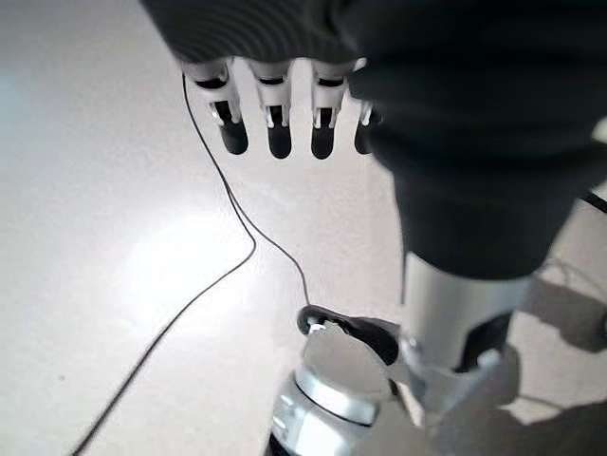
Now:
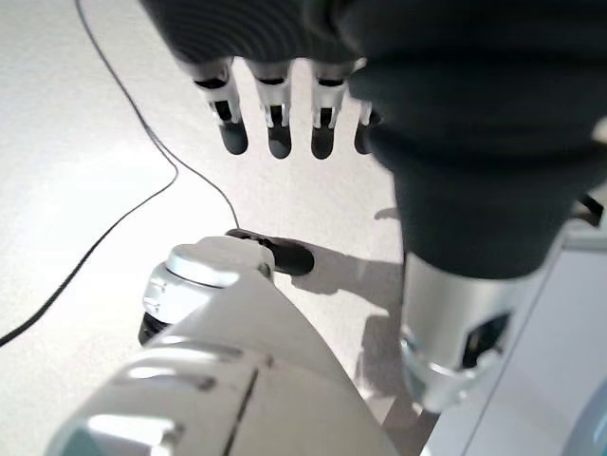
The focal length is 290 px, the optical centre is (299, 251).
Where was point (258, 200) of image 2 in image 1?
[333, 276]
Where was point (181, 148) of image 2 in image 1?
[260, 224]
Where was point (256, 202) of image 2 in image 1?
[331, 278]
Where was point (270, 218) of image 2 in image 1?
[346, 296]
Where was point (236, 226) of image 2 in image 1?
[310, 303]
